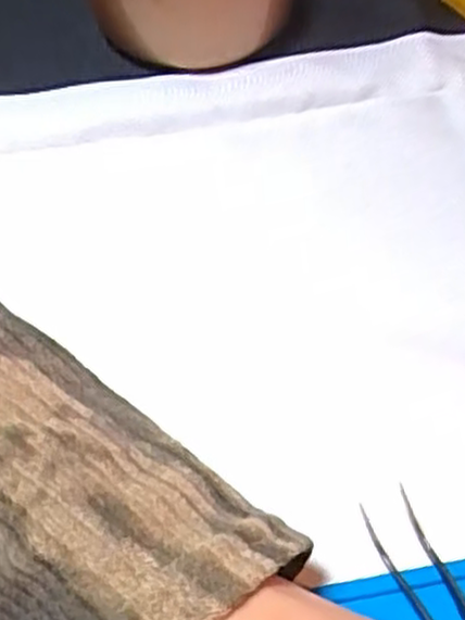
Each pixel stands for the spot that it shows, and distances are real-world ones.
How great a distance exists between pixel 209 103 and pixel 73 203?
7.2 cm

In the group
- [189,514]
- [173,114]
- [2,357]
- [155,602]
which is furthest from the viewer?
[173,114]

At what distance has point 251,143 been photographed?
333 millimetres

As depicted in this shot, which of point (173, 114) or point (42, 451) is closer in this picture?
point (42, 451)

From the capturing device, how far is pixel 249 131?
33.4 cm

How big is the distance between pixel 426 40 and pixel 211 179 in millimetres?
112

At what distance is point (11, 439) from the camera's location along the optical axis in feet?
0.66

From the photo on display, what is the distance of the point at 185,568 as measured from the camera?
177 millimetres

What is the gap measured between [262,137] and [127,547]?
7.83 inches

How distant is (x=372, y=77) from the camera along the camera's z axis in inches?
13.53

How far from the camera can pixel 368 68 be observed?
0.35m

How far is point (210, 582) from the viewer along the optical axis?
176 millimetres

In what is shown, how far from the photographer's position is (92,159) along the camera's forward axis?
0.34 metres

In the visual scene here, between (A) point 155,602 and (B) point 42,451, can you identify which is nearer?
(A) point 155,602

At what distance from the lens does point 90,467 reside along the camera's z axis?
0.20 metres

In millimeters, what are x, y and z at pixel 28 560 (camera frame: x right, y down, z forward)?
(-49, 60, 190)

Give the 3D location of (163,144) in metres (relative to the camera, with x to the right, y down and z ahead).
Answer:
(-0.027, -0.065, 0.339)

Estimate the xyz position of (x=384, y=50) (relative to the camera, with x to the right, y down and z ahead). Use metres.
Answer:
(0.066, -0.110, 0.352)

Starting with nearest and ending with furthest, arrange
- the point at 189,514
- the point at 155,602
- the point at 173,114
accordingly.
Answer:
the point at 155,602 → the point at 189,514 → the point at 173,114

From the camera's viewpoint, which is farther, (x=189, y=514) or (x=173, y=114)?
(x=173, y=114)

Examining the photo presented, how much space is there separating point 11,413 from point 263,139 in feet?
0.57

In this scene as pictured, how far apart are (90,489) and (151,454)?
0.95 inches

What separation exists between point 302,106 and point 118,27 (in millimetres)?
105
